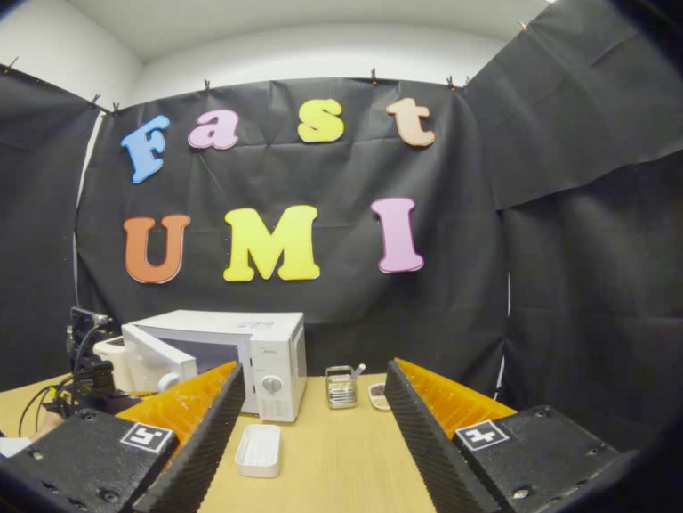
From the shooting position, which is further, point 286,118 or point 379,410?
point 286,118

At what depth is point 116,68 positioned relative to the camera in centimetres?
97.2

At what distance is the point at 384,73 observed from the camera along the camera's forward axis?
1.17m

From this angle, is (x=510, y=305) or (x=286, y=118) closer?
(x=510, y=305)

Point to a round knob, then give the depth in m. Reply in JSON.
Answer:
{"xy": [272, 383], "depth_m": 0.534}

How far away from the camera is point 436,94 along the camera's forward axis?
44.25 inches

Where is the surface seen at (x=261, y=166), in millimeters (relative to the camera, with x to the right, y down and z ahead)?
(-314, -416, 1069)

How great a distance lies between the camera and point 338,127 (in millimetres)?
1097

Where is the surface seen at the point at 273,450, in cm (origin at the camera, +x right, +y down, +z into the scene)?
(-10.7, 39.8, 39.4)

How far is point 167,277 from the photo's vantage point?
0.97m

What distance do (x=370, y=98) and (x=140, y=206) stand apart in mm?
1170

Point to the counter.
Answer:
[335, 477]

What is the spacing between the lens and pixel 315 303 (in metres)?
1.01

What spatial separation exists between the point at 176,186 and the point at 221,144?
0.929 ft

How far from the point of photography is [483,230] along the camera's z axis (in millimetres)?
1026

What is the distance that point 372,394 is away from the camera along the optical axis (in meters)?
0.70

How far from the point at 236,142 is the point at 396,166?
0.68 m

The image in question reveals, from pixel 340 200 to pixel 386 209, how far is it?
17.9 centimetres

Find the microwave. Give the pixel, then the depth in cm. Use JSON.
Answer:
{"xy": [256, 353], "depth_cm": 54.4}
